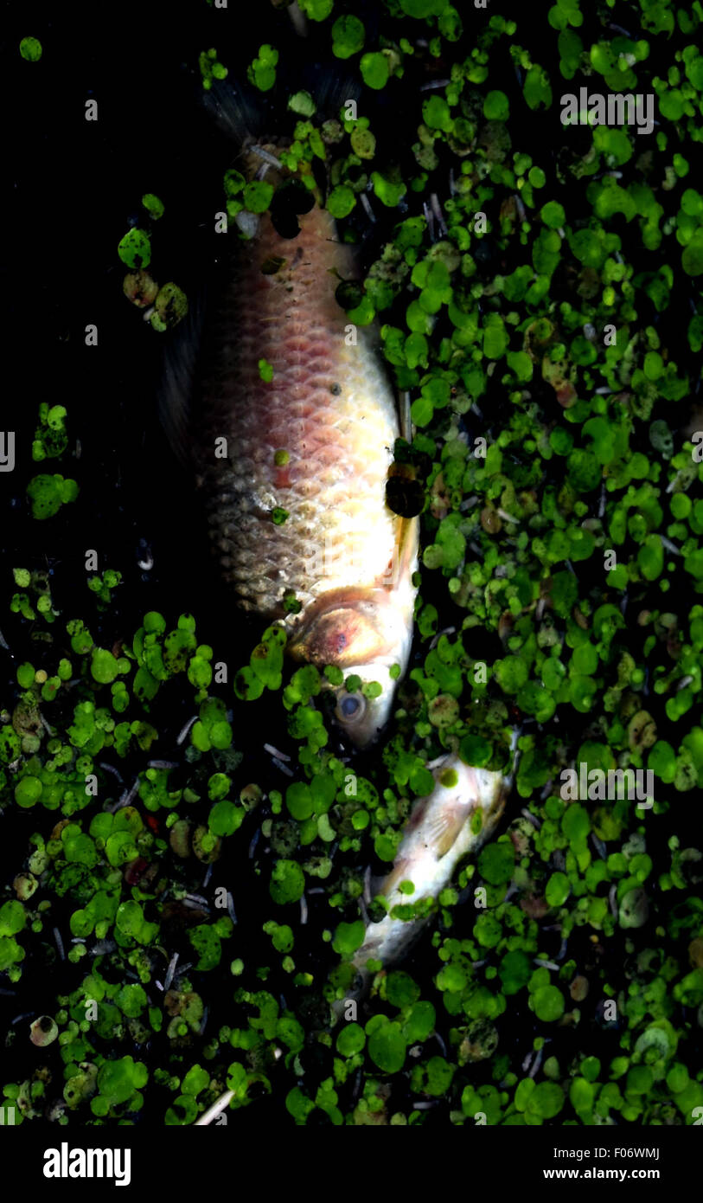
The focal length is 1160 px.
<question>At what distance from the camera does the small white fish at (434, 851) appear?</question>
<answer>18.5 centimetres</answer>
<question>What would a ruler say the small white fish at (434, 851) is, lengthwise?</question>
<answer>4.8 centimetres</answer>
